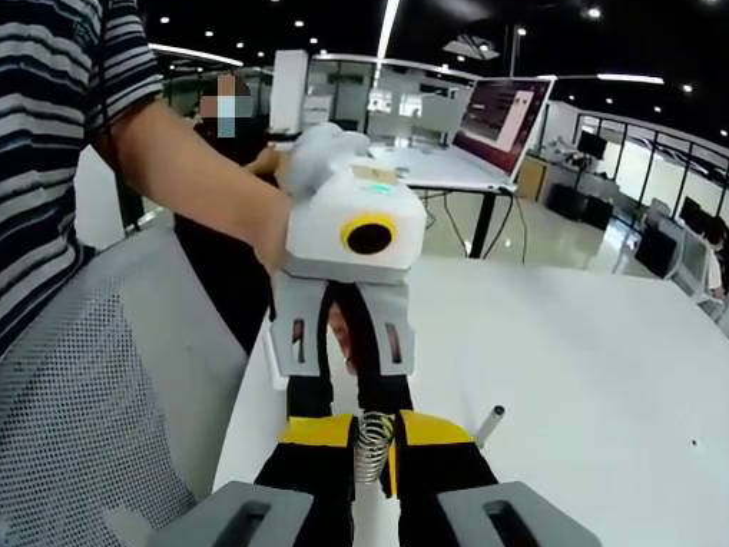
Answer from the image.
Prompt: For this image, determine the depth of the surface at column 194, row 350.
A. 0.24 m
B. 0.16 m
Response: A

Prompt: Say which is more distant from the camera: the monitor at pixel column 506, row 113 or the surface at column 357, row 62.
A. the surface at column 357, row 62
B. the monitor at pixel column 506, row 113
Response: A

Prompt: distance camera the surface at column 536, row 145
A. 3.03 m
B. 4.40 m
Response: B

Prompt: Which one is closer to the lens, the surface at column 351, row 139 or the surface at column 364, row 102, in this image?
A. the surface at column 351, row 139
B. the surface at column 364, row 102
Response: A

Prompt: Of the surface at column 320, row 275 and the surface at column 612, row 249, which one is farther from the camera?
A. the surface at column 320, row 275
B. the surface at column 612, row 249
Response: B

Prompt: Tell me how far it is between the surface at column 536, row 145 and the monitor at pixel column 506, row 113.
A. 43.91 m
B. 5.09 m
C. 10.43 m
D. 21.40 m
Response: B

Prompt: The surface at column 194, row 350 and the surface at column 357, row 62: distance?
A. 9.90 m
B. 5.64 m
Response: B

